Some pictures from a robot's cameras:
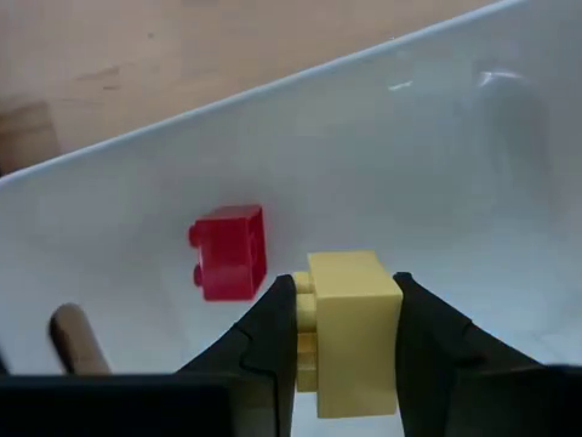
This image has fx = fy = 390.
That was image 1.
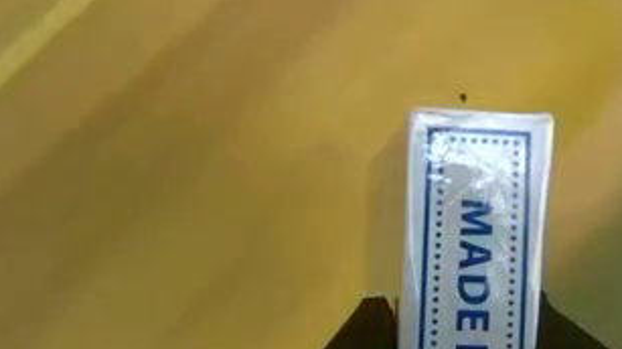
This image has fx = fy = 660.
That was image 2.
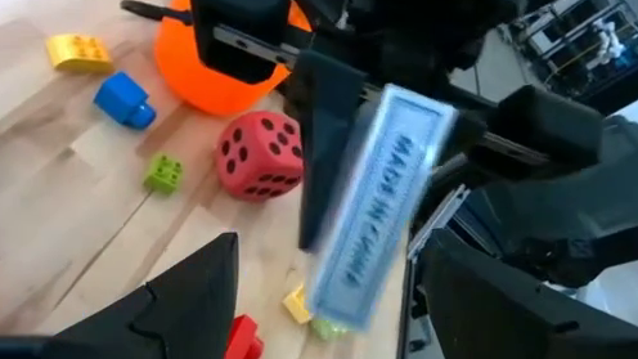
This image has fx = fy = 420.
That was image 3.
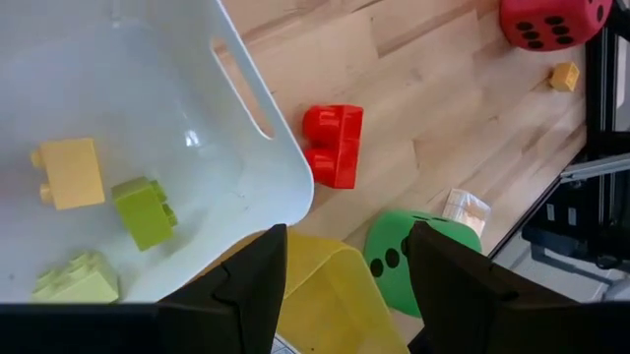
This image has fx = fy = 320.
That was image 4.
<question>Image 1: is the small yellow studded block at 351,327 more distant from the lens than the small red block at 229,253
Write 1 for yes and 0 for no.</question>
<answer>0</answer>
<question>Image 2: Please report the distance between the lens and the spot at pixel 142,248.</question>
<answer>0.166 m</answer>
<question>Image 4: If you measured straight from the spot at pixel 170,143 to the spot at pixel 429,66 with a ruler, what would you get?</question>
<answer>0.255 m</answer>
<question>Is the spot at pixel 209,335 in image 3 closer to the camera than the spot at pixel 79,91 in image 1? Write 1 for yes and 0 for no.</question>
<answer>1</answer>
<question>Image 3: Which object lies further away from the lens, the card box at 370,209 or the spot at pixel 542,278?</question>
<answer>the spot at pixel 542,278</answer>
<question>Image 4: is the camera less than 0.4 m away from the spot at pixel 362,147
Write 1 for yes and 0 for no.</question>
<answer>1</answer>
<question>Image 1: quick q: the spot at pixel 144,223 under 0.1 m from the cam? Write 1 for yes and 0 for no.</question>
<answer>0</answer>
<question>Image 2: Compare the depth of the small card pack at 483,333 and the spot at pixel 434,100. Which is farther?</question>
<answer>the spot at pixel 434,100</answer>
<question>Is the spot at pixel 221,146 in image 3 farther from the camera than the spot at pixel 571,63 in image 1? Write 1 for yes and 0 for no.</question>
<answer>1</answer>
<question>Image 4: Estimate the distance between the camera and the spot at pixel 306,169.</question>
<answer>0.166 m</answer>
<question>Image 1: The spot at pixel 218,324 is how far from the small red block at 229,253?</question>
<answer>0.055 m</answer>
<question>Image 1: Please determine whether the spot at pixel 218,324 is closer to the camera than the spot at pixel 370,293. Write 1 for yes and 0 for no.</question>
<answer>0</answer>
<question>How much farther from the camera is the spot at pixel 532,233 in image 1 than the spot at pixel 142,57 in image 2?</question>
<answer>0.022 m</answer>
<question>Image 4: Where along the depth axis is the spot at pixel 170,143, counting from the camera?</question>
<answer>0.200 m</answer>
